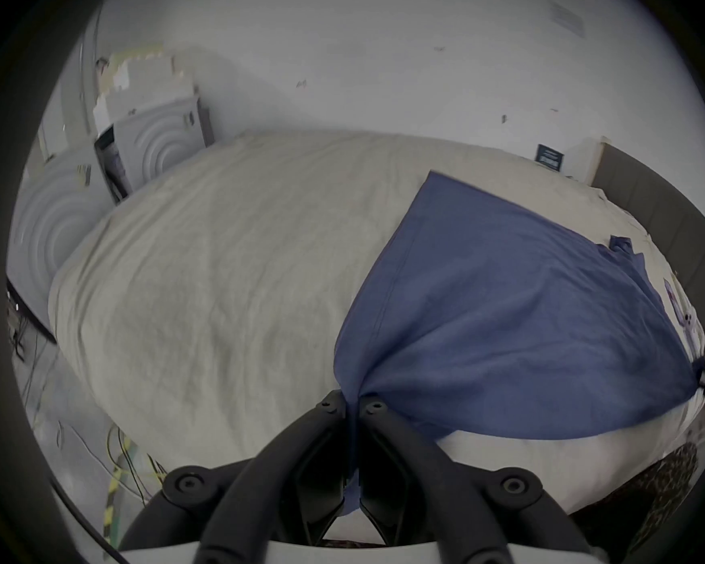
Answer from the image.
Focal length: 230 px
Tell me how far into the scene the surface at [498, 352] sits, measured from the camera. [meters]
Roughly 0.162 m
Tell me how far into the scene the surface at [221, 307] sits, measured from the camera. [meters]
Roughly 0.207 m
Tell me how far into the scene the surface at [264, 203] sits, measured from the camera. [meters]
Roughly 0.350 m
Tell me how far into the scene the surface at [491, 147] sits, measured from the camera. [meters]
Roughly 0.862 m
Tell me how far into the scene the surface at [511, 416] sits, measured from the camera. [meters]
Roughly 0.126 m
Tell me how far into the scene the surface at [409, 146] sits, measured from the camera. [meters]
Roughly 0.638 m
